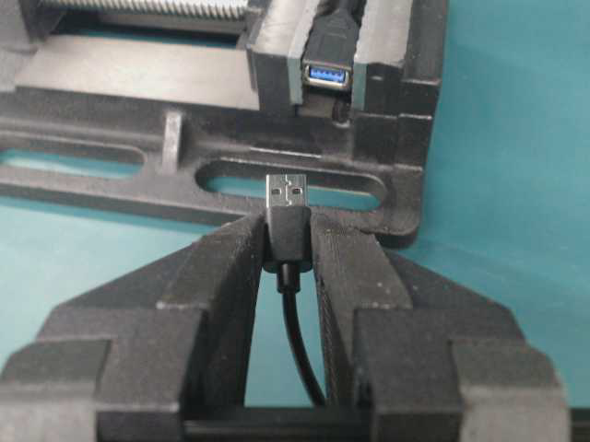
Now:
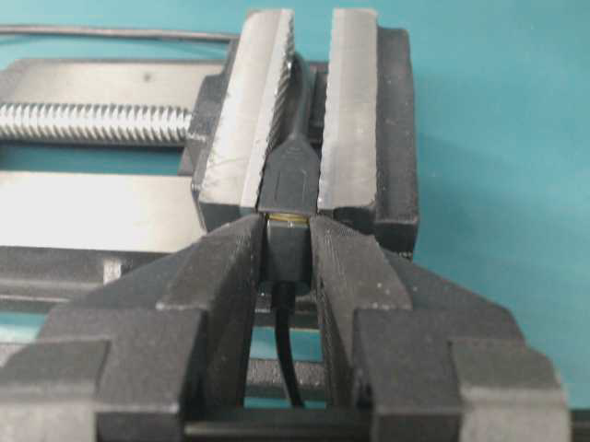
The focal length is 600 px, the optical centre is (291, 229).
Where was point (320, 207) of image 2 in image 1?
[356, 61]
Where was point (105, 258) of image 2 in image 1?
[168, 109]
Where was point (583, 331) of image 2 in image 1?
[583, 209]
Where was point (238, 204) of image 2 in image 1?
[286, 56]
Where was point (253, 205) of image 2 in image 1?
[298, 57]
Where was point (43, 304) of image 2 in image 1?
[113, 150]
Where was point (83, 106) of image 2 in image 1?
out of view
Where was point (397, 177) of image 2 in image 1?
[427, 48]
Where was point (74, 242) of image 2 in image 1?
[143, 94]
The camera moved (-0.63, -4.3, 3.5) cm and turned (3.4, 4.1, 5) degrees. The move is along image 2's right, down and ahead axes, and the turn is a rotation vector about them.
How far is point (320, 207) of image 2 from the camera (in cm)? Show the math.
In image 1: (356, 61)
Lens distortion: small
Corrected for the turn = (356, 61) rotated by (-3.4, -4.1, -5) degrees = (299, 96)
Shift in y = 96 − 207 = -111 px
Pixels from centre = 96 − 229 = -133 px
Depth = (focal length × move down − pixels from centre × move ahead) ÷ shift = (600 × (-4.3) − (-133) × 3.5) ÷ (-111) = (-2580 − (-465.5)) ÷ (-111) = -2114.5 ÷ (-111) = 19.0 cm
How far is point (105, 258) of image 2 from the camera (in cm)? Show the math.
In image 1: (168, 109)
Lens distortion: small
Corrected for the turn = (168, 109) rotated by (-3.4, -4.1, -5) degrees = (115, 157)
Shift in y = 157 − 258 = -101 px
Pixels from centre = 157 − 229 = -72 px
Depth = (focal length × move down − pixels from centre × move ahead) ÷ shift = (600 × (-4.3) − (-72) × 3.5) ÷ (-101) = (-2580 − (-252)) ÷ (-101) = -2328 ÷ (-101) = 23.0 cm
